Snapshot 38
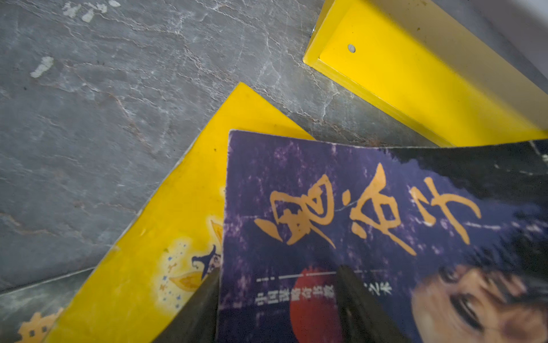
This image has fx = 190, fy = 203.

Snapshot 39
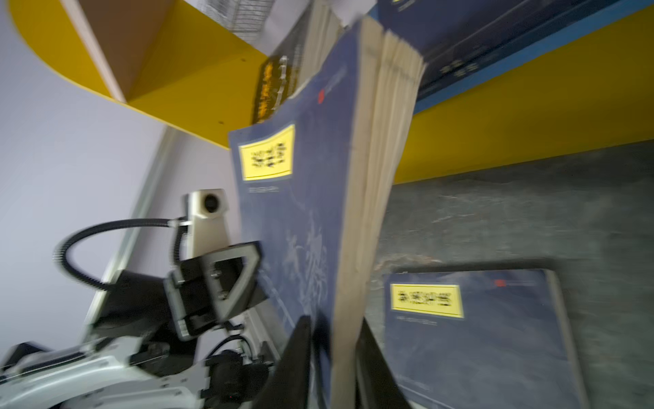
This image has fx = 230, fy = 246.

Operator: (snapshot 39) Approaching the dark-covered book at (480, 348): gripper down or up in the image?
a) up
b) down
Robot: b
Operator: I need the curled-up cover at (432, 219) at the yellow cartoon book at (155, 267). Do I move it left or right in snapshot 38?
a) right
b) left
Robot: b
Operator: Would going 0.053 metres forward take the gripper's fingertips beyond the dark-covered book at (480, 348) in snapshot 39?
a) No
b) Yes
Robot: a
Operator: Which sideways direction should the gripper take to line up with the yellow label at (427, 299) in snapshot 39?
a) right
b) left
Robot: a
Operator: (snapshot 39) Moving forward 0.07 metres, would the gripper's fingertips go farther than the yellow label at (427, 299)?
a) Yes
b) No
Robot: b
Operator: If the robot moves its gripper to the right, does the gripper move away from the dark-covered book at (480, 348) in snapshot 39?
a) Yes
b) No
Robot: b
